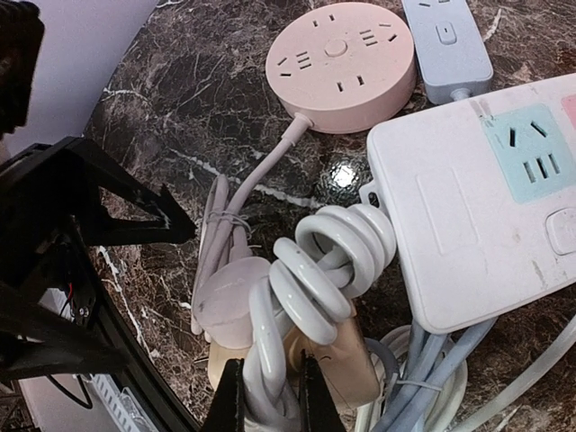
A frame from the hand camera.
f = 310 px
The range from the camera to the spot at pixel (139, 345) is 271 mm.
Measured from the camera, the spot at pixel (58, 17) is 323 mm away.
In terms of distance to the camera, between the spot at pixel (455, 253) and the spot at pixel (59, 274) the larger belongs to the spot at pixel (59, 274).
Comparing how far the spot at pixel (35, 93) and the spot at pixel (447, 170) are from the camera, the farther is the spot at pixel (35, 93).
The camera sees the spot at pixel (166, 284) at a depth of 262 mm.
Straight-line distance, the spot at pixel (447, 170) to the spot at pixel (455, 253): 28 mm.
